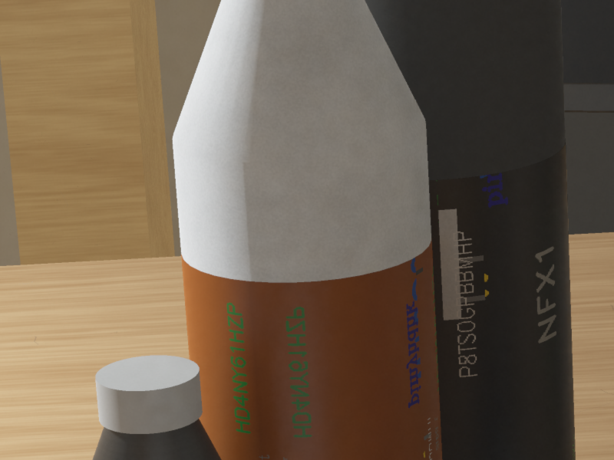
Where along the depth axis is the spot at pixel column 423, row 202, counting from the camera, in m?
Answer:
I'd say 0.733 m.
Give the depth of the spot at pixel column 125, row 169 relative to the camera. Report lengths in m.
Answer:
It's roughly 2.798 m from the lens.
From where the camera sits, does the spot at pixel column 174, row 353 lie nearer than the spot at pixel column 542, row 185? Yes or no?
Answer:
no
